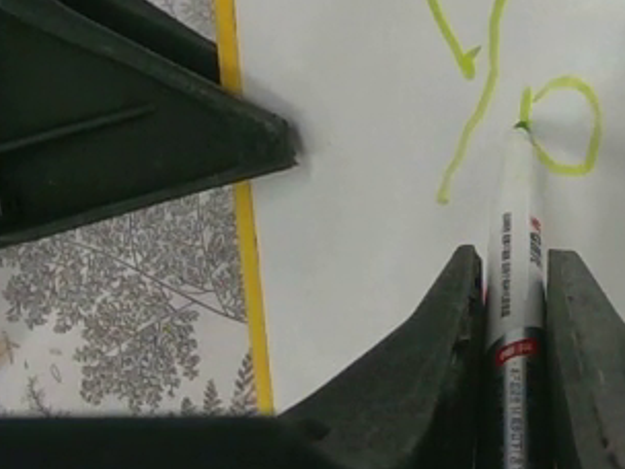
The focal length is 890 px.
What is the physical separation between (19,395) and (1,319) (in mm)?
40

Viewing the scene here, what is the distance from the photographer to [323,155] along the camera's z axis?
23.6 centimetres

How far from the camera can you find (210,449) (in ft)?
0.116

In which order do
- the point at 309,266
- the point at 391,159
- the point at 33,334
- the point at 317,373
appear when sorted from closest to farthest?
the point at 391,159 < the point at 309,266 < the point at 317,373 < the point at 33,334

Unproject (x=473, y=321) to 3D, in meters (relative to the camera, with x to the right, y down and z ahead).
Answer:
(0.021, 0.012, 0.117)

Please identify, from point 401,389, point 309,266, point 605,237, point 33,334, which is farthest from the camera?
point 33,334

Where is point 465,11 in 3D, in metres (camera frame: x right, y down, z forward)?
(0.034, -0.050, 0.193)

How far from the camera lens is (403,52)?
20.7 cm

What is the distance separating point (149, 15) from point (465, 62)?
0.327 ft

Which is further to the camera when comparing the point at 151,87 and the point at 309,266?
the point at 309,266

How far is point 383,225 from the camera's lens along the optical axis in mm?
237

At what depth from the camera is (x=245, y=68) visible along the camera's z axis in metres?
0.234

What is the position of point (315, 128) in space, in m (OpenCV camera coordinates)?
(0.001, -0.027, 0.232)

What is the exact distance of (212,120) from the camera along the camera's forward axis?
0.231 meters

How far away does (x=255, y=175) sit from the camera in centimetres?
23.5

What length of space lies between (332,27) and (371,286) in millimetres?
75

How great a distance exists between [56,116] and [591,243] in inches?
5.33

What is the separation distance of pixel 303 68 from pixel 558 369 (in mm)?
144

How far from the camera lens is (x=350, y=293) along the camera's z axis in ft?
0.840

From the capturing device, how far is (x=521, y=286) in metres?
0.129

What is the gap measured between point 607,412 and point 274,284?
0.642 ft

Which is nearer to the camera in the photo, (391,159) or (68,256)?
(391,159)
